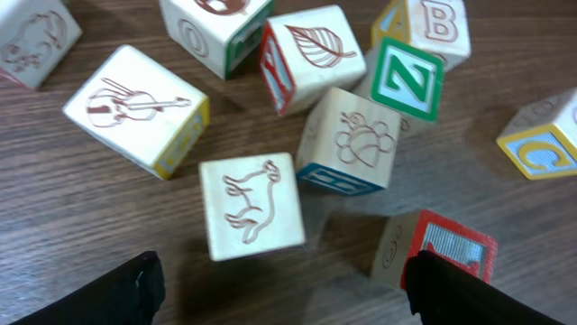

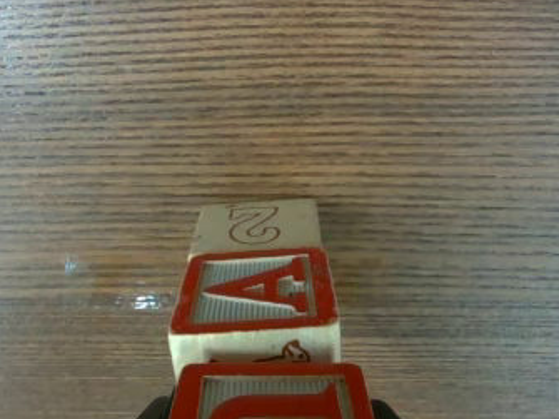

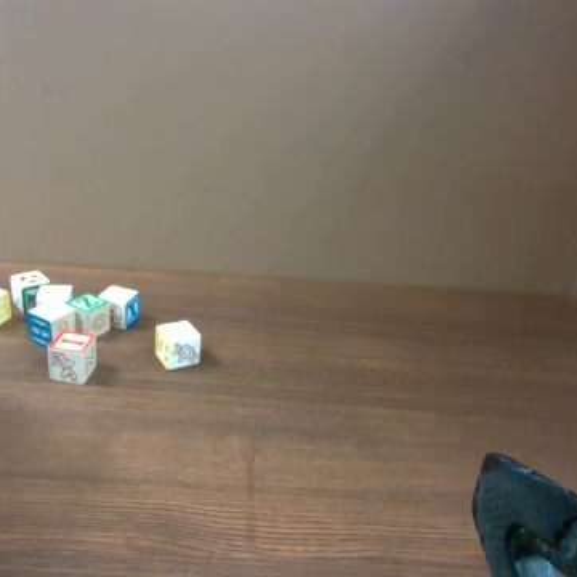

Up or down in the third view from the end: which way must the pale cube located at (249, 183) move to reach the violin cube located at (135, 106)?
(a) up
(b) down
a
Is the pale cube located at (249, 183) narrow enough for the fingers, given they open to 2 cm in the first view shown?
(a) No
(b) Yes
a
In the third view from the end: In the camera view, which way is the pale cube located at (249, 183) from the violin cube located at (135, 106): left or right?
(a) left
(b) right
b
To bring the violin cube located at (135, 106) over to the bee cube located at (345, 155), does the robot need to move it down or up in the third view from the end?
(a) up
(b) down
b
